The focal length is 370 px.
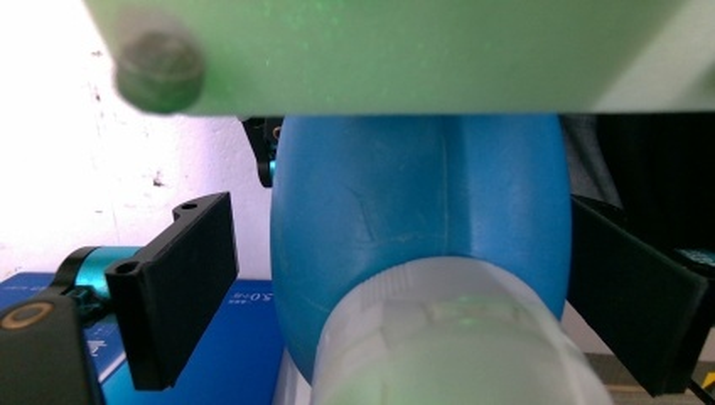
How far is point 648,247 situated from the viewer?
0.241 feet

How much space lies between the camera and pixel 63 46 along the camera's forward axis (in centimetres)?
26.4

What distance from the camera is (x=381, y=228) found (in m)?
0.065

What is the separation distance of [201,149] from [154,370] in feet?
0.810

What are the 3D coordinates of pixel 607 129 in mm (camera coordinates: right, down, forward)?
(239, -70, 347)

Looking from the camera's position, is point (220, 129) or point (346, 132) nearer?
point (346, 132)

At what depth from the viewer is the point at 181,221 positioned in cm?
8.4

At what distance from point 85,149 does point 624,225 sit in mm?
347

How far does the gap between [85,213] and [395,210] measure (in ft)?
1.090

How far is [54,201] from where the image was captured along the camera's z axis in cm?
29.8

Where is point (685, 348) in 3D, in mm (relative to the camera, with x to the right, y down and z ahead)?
(61, 27, 68)

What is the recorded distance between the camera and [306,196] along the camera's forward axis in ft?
0.230

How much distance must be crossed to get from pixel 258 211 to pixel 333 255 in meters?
0.253

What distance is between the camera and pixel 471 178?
0.214 ft

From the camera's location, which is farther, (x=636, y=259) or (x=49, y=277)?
(x=49, y=277)

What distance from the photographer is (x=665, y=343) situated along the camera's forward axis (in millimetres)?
70

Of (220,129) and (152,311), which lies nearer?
(152,311)
